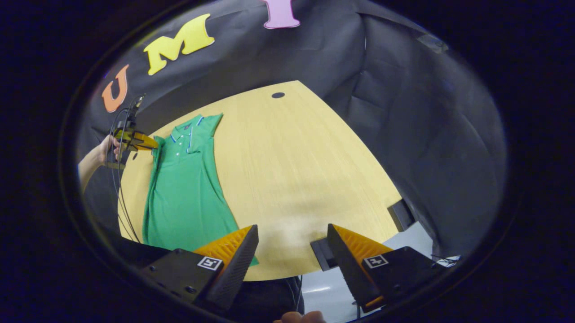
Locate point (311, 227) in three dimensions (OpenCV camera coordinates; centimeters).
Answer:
(4.2, 12.3, 23.0)

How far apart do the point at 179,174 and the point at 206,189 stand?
13.4 centimetres

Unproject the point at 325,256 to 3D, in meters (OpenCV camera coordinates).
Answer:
(0.058, 0.164, 0.181)

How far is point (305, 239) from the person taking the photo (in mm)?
217

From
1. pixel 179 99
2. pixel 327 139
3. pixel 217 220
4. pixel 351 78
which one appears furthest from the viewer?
pixel 351 78

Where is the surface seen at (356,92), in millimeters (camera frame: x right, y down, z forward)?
(393, -476, 661)

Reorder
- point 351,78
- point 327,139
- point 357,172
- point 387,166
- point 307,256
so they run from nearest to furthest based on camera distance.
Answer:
1. point 307,256
2. point 357,172
3. point 327,139
4. point 351,78
5. point 387,166

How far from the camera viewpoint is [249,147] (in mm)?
363

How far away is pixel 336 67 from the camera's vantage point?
0.543 meters

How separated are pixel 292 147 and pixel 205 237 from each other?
0.992 feet

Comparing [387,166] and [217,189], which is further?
[387,166]

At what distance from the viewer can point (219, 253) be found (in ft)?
0.263

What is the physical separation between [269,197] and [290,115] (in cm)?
29.5

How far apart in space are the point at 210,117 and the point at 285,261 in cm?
59.2

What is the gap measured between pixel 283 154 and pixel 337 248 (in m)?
0.259

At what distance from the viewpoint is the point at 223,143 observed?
1.268ft

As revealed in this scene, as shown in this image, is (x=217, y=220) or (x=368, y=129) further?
(x=368, y=129)

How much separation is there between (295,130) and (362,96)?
0.586 m

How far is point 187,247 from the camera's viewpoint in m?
0.203

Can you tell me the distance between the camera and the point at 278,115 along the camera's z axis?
437 mm

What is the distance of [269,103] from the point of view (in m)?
0.494

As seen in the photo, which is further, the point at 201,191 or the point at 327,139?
the point at 327,139

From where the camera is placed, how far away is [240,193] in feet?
0.933
